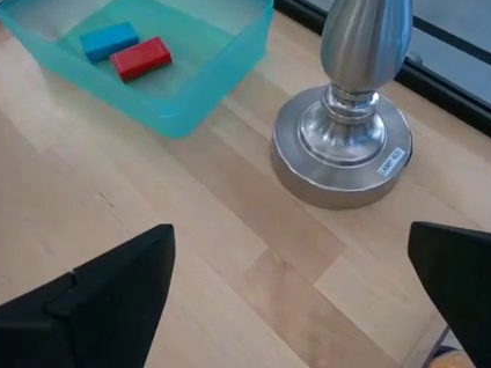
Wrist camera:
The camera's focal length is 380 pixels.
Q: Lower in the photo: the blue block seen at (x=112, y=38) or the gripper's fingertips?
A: the gripper's fingertips
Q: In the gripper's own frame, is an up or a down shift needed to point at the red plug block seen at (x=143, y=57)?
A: up
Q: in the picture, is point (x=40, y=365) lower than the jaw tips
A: yes
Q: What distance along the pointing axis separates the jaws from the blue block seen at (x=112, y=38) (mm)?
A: around 376 millimeters
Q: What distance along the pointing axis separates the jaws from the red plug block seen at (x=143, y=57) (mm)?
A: around 351 millimeters
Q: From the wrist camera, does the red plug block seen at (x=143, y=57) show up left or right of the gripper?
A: left
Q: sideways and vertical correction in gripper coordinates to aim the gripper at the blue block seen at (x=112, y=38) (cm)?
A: 18.7 centimeters to the left and 5.3 centimeters up
